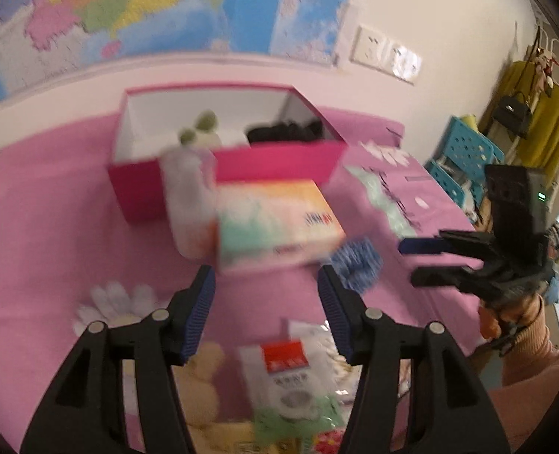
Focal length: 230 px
Depth estimate for the point at (244,203), please. Answer in a sentence.
=> From the look of it, the point at (244,203) is 217 mm from the camera.
i need the depth for the point at (90,215)
Answer in a sentence.
=> In this image, the depth of the point at (90,215) is roughly 220 mm.
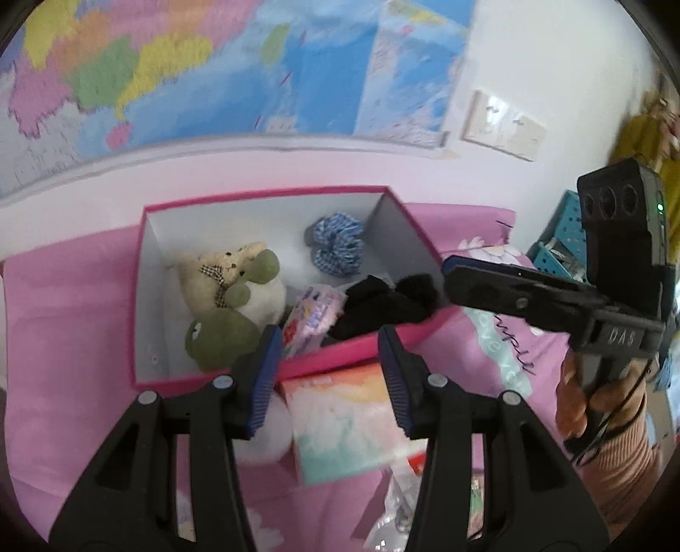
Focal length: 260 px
Depth estimate for the point at (542,339), please. Answer in a sentence.
=> From the look of it, the point at (542,339) is 308 mm from the camera.
i need the depth for the point at (375,287)
Answer in a sentence.
=> In this image, the depth of the point at (375,287) is roughly 217 mm.
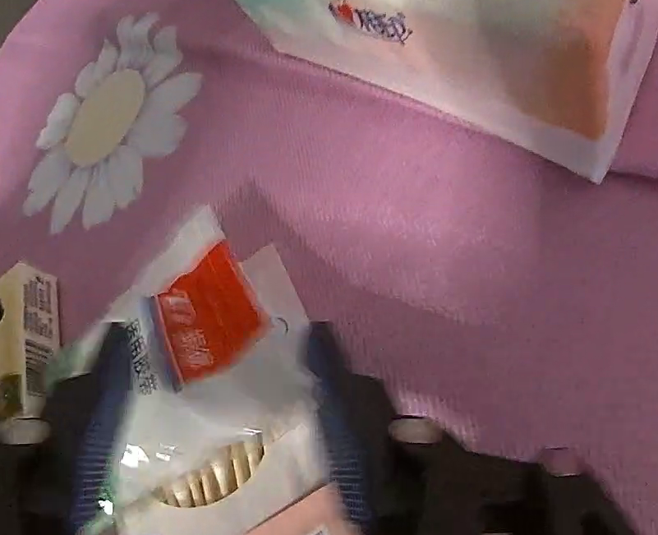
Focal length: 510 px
Depth estimate for the point at (501,191), please. Answer in a sentence.
=> From the look of it, the point at (501,191) is 130 mm from the camera.
i need the depth for the point at (375,348)
Answer in a sentence.
=> In this image, the depth of the point at (375,348) is roughly 132 mm.
